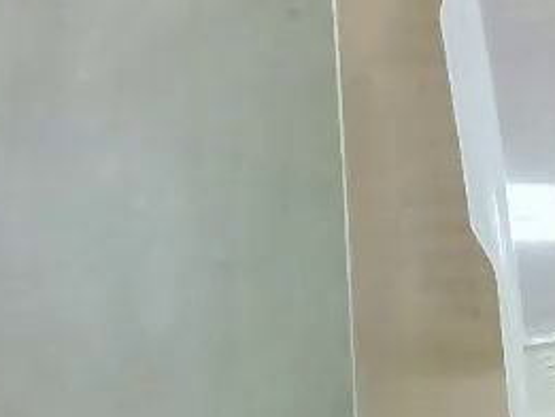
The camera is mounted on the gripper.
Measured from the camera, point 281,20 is 114.5 centimeters away.
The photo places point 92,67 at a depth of 120.3 centimeters.
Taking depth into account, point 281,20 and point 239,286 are 40.7 centimeters apart.
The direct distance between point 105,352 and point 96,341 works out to 2.2 centimeters.
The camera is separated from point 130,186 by 119.3 centimeters.
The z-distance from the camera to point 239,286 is 116.0 centimeters.
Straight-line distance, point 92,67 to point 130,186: 20.4 centimeters.
